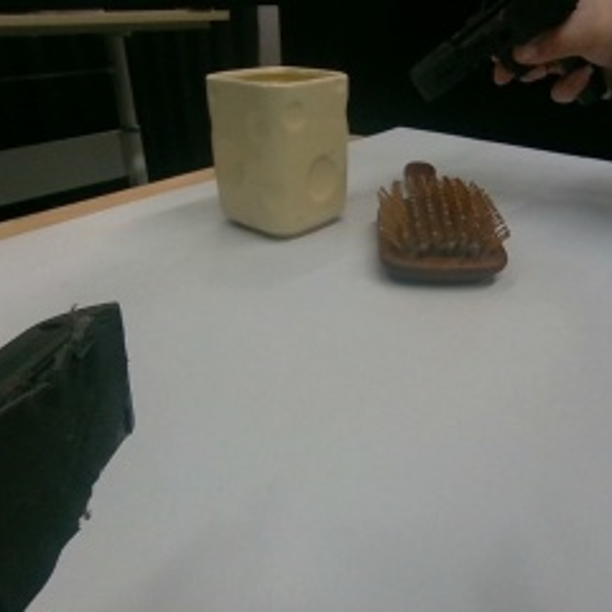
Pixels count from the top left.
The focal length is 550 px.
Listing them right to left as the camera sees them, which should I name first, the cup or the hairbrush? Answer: the hairbrush
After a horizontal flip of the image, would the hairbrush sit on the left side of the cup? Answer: yes
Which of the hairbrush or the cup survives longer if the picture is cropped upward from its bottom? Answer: the cup
